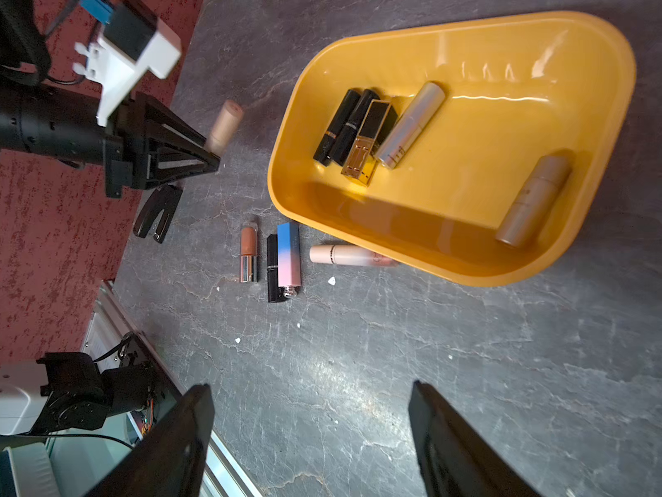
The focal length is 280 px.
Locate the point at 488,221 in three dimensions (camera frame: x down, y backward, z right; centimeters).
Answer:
(-2.0, -23.8, 12.7)

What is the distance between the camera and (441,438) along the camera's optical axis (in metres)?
0.079

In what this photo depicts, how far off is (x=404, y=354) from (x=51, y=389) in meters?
0.416

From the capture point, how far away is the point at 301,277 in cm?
32.6

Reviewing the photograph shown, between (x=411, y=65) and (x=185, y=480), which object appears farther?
(x=411, y=65)

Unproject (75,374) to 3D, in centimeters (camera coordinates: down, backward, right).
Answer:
(15.8, -34.8, -34.4)

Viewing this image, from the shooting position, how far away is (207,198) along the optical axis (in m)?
0.444

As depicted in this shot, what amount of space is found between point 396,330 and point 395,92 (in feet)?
0.730

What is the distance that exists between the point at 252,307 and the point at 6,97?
0.287 meters

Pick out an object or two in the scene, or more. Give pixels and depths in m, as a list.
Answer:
- pale tube (345, 255): 0.282 m

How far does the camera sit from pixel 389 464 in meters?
0.251

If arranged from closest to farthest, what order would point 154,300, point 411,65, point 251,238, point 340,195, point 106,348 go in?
1. point 411,65
2. point 340,195
3. point 251,238
4. point 154,300
5. point 106,348

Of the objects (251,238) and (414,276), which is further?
(251,238)

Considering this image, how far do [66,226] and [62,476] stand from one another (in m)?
0.503

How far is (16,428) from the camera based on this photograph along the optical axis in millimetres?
282

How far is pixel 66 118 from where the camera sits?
0.213 meters

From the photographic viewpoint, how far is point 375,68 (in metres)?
0.276

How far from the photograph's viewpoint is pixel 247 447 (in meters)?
0.331
